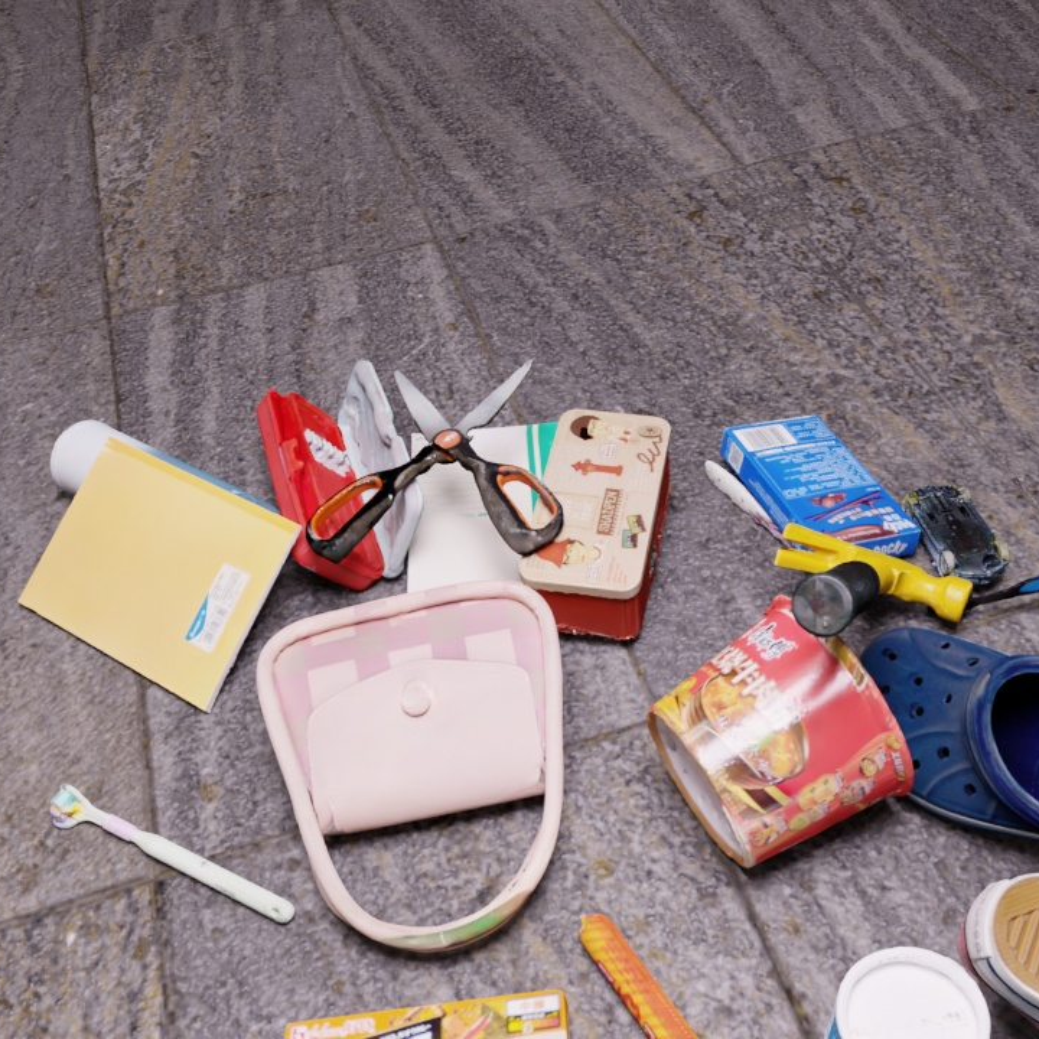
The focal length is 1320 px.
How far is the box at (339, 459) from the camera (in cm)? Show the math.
Opposite edges: (297, 393), (358, 589)
Physical size ≈ 15.9 cm
Size in the image = √((358 − 297)² + (589 − 393)²) = 205 px
Depth = focal length × physical size ÷ size in the image = 1320 × 15.9 ÷ 205 = 102.4 cm
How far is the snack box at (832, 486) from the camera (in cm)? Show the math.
Opposite edges: (777, 420), (905, 558)
Physical size ≈ 14.2 cm
Size in the image = √((905 − 777)² + (558 − 420)²) = 188 px
Depth = focal length × physical size ÷ size in the image = 1320 × 14.2 ÷ 188 = 99.7 cm
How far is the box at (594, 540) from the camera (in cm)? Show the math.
Opposite edges: (619, 412), (570, 634)
Physical size ≈ 16.5 cm
Size in the image = √((619 − 570)² + (634 − 412)²) = 227 px
Depth = focal length × physical size ÷ size in the image = 1320 × 16.5 ÷ 227 = 95.9 cm
